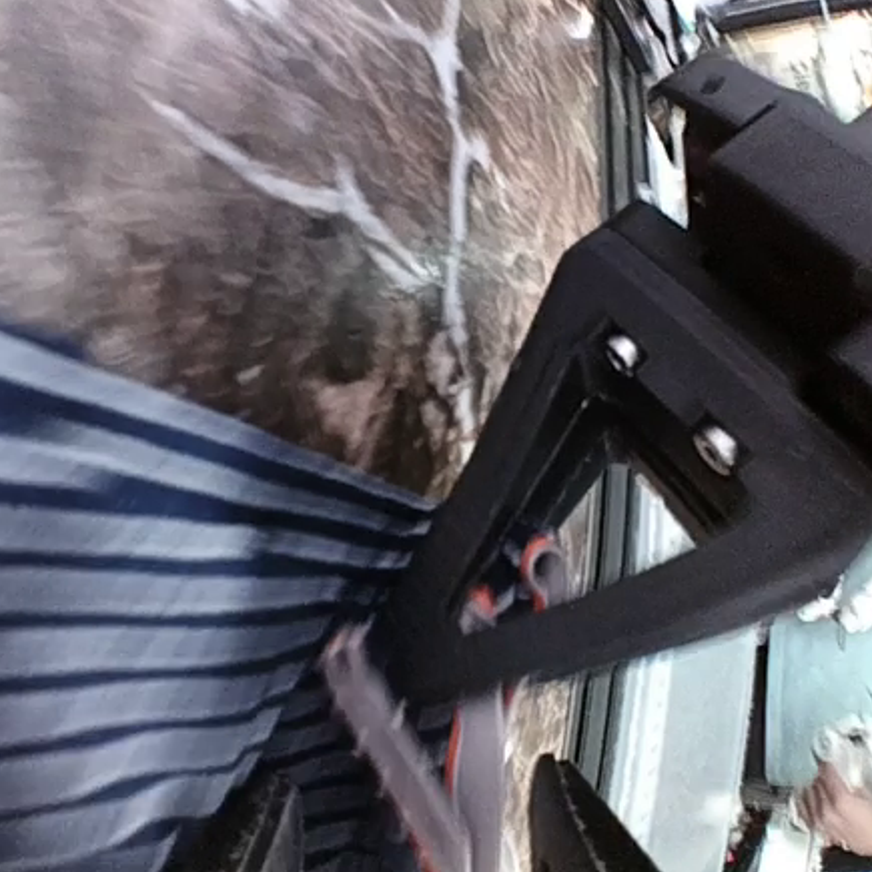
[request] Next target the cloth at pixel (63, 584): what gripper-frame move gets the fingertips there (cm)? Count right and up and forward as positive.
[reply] (-4.4, 3.9, -0.1)
